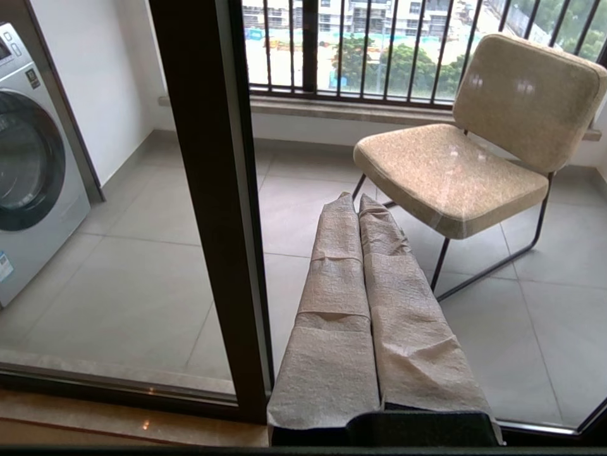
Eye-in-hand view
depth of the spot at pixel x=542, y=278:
1.481 meters
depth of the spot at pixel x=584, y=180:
1.872 meters
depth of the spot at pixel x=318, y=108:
2.012 meters
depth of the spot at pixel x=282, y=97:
2.099 meters
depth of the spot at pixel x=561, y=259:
1.548 meters
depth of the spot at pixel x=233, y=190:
0.634 meters
